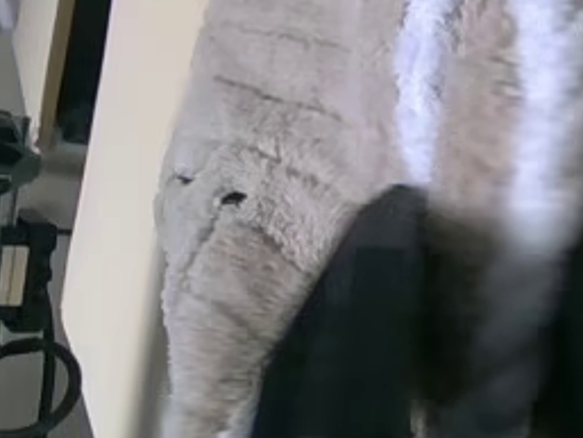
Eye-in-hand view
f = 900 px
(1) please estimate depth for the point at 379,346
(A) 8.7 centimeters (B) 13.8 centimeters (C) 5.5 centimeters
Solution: A
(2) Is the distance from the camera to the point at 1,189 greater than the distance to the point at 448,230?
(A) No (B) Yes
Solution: B
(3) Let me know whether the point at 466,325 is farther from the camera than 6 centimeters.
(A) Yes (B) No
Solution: A
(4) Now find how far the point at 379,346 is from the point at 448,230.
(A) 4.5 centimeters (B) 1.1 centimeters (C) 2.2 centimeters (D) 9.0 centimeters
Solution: C
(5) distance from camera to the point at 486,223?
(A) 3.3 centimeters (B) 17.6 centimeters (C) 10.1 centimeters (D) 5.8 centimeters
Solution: C
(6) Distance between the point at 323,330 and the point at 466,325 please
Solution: 1.9 centimeters
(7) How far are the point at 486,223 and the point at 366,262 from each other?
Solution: 1.5 centimeters
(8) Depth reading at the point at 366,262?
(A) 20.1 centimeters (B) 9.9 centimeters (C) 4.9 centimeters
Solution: B
